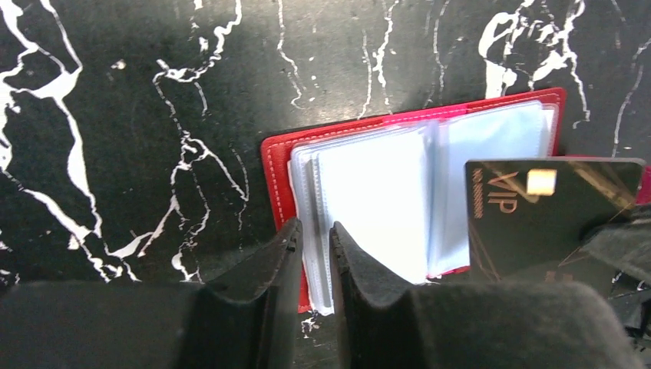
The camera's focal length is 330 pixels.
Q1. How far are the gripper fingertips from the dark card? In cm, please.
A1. About 9 cm

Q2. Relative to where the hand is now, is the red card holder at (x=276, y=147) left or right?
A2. Left

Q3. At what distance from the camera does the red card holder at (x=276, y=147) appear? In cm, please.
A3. About 15 cm

